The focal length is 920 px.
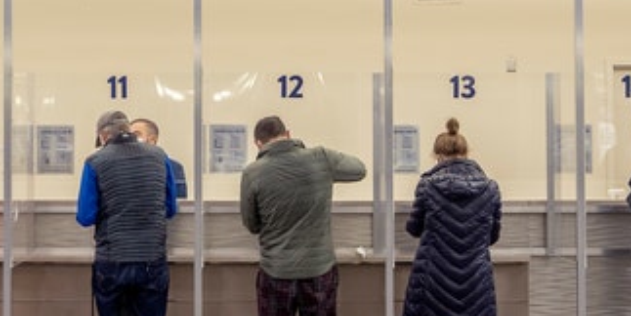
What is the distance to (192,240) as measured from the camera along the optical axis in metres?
4.78

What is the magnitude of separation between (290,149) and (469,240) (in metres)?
0.92

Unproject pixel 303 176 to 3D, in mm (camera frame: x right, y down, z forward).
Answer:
(-56, 85, 4258)

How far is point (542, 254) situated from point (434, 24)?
265 centimetres

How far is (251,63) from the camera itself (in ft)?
22.8

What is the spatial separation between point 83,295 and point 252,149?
130 cm

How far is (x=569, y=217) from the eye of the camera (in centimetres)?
486

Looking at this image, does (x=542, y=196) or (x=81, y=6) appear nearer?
(x=542, y=196)

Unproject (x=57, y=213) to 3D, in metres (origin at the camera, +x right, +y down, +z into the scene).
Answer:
(-1.35, 0.29, 4.76)

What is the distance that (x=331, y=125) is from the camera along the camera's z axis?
18.2ft

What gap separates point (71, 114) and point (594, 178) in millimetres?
2893

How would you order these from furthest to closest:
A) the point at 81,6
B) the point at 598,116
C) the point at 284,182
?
the point at 81,6, the point at 598,116, the point at 284,182

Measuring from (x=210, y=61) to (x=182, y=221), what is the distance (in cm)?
242

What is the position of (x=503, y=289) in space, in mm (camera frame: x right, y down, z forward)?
(954, 673, 4782)

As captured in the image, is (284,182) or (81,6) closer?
(284,182)

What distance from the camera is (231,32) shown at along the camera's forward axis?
692 cm

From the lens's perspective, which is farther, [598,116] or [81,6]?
[81,6]

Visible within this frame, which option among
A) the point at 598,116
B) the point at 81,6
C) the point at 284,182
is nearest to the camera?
the point at 284,182

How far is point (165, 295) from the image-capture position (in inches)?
173

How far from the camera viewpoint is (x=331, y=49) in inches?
273

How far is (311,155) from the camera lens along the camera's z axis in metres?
4.31

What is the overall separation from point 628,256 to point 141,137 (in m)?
2.60

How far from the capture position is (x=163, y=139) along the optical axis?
550 centimetres
